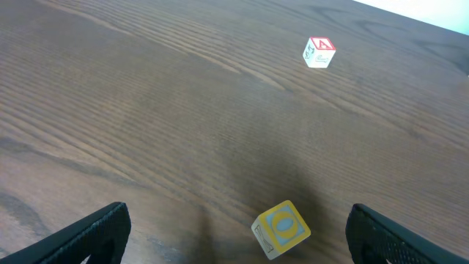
distance from fingertips to the cube at 281,229	8.9 cm.
